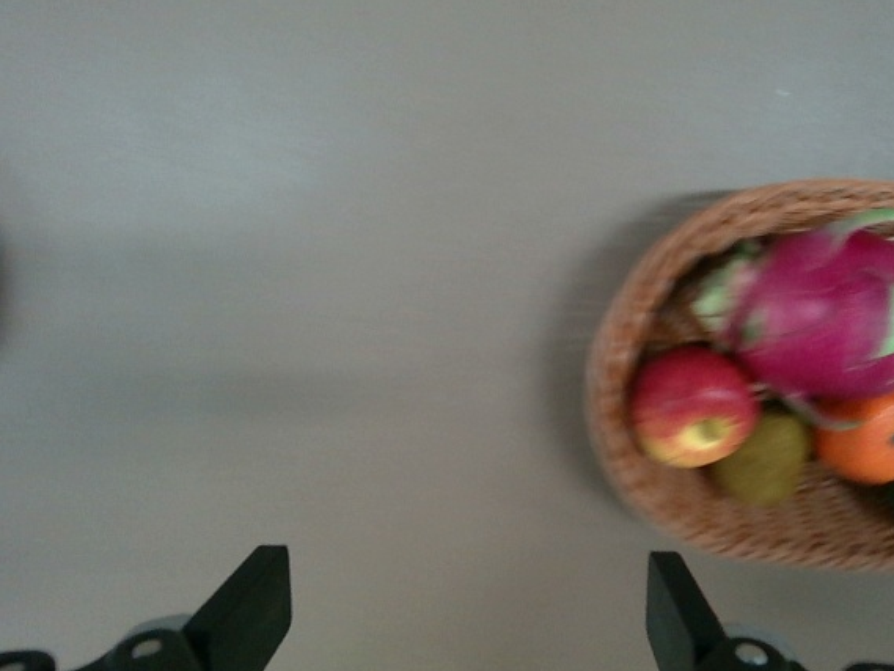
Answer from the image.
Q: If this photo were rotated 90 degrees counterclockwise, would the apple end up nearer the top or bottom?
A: top
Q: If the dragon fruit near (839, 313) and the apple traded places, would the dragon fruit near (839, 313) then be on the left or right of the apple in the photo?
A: left
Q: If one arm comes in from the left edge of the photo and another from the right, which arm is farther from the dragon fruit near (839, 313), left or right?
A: left
